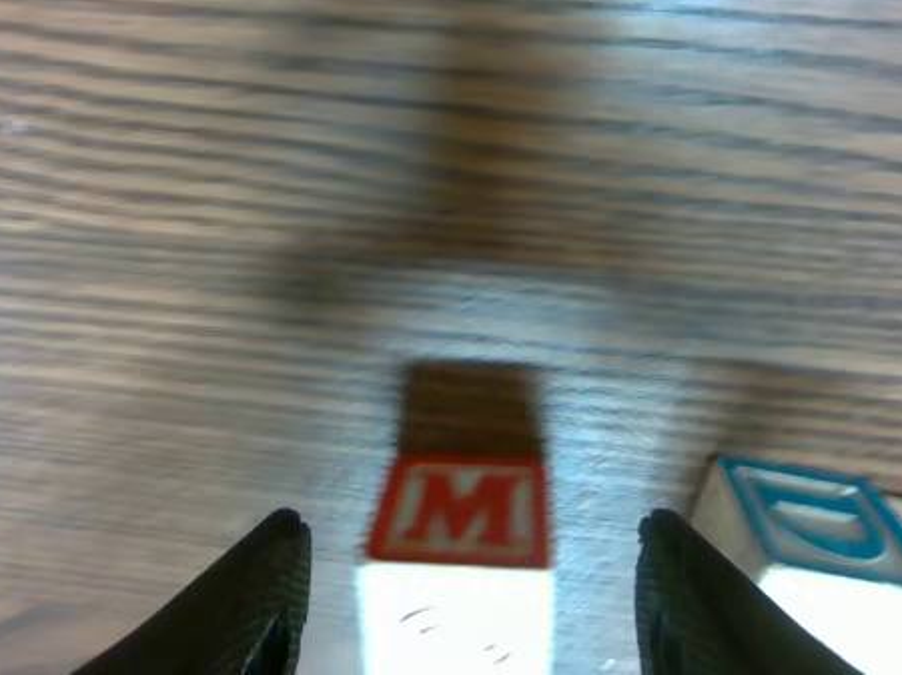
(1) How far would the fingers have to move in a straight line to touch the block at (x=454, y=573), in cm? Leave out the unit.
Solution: 0.5
